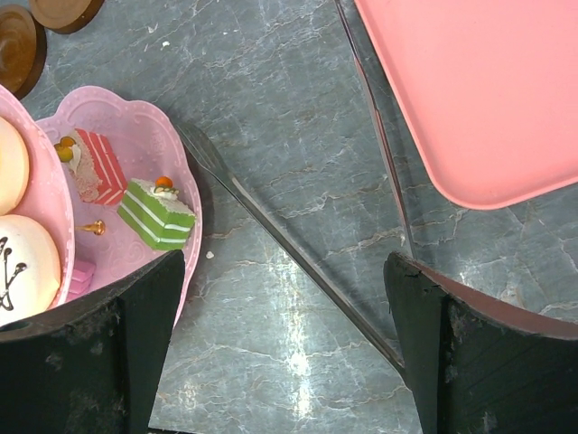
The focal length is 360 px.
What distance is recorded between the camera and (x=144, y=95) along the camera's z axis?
337 millimetres

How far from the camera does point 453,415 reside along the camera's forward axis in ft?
0.298

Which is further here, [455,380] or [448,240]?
[448,240]

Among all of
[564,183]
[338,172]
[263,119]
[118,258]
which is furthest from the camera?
[118,258]

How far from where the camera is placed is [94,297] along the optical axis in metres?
0.097

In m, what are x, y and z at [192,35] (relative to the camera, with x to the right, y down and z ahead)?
(-0.087, -0.167, 0.321)

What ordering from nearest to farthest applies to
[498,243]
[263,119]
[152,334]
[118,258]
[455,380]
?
[455,380], [152,334], [498,243], [263,119], [118,258]

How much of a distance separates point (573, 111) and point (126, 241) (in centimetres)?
35.6

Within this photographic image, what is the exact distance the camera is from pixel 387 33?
0.255 meters

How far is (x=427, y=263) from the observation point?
0.241 meters

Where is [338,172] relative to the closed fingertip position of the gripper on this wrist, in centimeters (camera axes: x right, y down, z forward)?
(4.0, -5.2, 11.7)

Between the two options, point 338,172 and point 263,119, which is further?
point 263,119

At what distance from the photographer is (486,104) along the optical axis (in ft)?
0.758

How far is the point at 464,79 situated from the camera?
236 mm

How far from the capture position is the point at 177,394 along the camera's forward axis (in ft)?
1.006

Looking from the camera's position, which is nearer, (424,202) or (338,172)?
(424,202)

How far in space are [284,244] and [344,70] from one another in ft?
0.463

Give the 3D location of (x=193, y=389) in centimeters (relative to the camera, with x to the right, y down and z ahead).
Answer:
(-8.0, 14.6, 30.1)

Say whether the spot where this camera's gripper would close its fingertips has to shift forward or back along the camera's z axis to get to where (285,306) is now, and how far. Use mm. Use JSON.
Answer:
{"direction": "forward", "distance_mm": 126}

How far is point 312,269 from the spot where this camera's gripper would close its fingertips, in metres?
0.123

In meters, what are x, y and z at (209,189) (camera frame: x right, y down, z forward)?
(-0.067, -0.025, 0.306)

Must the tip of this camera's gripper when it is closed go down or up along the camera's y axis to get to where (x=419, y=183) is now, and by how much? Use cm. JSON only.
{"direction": "up", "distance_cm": 4.1}

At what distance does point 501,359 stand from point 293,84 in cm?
25.5

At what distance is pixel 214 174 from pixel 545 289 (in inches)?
9.88

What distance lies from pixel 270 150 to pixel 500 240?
0.177m

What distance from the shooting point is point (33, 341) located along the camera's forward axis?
2.47 inches

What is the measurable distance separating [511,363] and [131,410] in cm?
9.7
